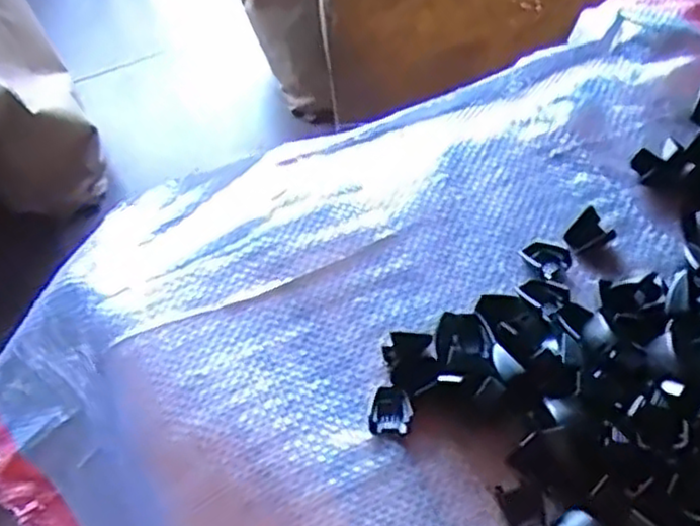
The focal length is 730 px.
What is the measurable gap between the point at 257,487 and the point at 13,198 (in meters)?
1.277

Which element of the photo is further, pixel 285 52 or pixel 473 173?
pixel 285 52

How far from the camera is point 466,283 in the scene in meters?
0.376

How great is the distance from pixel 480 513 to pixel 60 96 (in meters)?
1.332

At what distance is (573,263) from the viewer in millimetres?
370

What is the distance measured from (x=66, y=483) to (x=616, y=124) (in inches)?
15.15

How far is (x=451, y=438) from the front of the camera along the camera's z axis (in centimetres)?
32.4

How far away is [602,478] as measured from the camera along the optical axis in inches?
11.48

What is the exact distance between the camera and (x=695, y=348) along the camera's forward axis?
31.5cm

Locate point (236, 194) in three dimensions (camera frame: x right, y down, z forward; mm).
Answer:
(-69, -41, 443)

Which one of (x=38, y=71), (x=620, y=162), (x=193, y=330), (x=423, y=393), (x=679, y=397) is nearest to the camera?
(x=679, y=397)

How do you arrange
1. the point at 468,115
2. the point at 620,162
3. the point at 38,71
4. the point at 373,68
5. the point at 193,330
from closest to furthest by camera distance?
1. the point at 193,330
2. the point at 620,162
3. the point at 468,115
4. the point at 373,68
5. the point at 38,71

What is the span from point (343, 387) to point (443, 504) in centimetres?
7.0

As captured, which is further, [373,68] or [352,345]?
[373,68]

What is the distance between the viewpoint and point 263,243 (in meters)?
0.395

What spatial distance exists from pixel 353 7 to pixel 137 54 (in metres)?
1.176

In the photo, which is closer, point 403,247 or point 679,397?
point 679,397

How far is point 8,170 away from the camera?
134.1 centimetres

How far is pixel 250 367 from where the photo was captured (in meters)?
0.350

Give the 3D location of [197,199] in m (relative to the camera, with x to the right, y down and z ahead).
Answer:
(-0.093, -0.039, 0.446)

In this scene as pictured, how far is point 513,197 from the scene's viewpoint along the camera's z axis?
40.6 cm

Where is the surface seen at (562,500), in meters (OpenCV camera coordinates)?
(0.087, 0.097, 0.300)

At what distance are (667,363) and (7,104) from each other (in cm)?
113.7
